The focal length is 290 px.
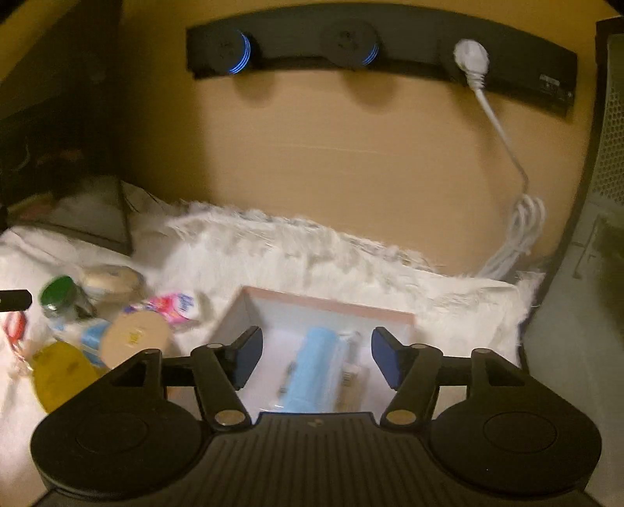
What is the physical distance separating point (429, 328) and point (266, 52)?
0.391 meters

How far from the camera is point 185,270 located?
0.385m

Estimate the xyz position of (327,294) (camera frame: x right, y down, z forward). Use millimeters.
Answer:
(14, 42, 368)

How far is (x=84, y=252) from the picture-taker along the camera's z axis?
0.411 metres

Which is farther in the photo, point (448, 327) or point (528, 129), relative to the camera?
point (448, 327)

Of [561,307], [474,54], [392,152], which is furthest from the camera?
[392,152]

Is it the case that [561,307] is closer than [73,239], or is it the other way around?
[561,307]

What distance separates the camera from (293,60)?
0.276 m

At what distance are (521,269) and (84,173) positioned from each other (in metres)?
0.594

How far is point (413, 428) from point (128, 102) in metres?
0.551

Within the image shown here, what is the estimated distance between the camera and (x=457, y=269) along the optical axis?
14.24 inches

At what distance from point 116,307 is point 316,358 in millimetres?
288

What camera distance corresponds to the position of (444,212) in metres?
0.329

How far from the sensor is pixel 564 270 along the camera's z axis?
22.8 centimetres

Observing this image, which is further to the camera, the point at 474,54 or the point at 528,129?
the point at 528,129

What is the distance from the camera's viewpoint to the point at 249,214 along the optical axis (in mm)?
397

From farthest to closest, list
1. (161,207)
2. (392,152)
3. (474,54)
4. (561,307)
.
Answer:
(161,207)
(392,152)
(561,307)
(474,54)

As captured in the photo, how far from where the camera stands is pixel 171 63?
1.012 ft

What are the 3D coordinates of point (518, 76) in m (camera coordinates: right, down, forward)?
(0.204, -0.186, 0.192)

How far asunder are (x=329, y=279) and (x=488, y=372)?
299 millimetres

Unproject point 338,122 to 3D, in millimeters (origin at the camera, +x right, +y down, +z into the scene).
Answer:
(26, -161, 310)

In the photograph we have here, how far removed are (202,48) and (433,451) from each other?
422mm

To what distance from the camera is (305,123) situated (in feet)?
1.057
